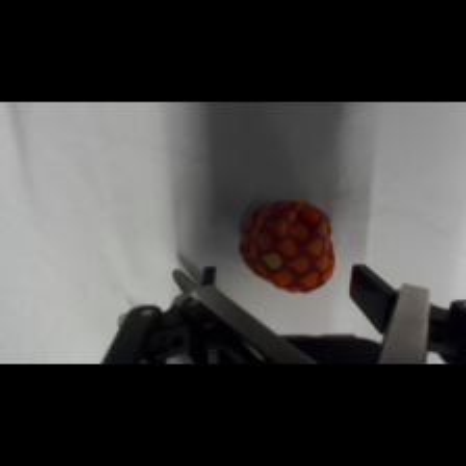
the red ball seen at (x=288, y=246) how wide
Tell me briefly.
About 61mm, judging by the image.
